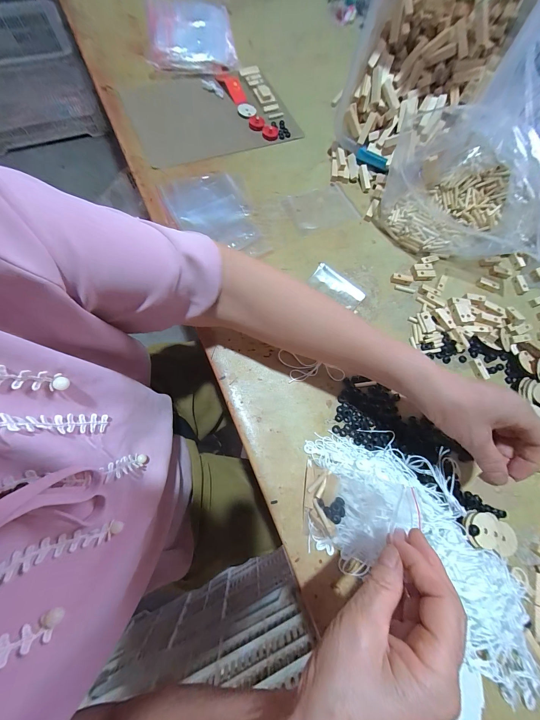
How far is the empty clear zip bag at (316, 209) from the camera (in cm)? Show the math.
Endpoints: (289, 218), (350, 200)
True span ≈ 10.8 cm
Span in pixels = sqrt((350 - 289)^2 + (218 - 200)^2) = 64 px
Focal length ≈ 260 px
Depth = focal length * true span / span in pixels = 260 * 10.8 / 64 = 43.9 cm
